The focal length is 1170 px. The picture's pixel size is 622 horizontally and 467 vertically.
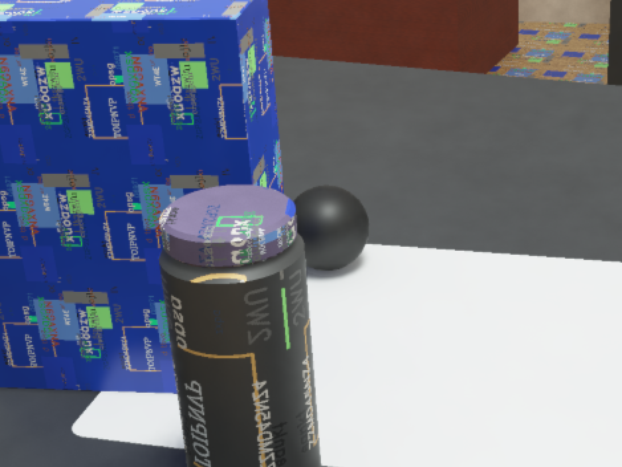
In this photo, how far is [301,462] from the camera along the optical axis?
1.797ft

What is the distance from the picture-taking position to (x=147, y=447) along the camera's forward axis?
0.617 metres

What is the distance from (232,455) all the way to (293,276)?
0.089 metres

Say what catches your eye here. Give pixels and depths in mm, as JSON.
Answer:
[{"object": "ball", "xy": [330, 227], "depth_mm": 751}, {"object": "box", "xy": [90, 159], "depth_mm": 606}, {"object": "jar", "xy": [242, 349], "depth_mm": 510}]

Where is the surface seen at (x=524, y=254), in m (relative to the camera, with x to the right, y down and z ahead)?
(0.145, 0.014, 0.789)

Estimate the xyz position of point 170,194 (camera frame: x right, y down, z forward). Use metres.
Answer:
(-0.072, -0.020, 0.607)

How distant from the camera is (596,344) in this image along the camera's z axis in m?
0.676

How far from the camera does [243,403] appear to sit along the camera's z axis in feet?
1.711

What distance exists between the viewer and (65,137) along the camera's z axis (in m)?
0.603

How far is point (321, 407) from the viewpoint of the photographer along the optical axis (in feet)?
2.090

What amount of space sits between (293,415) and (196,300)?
0.075 metres

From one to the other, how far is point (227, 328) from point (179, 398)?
0.057 meters

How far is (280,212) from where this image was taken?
0.510 m

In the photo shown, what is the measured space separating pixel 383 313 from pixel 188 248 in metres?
0.253

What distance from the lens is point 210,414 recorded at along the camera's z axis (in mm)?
528
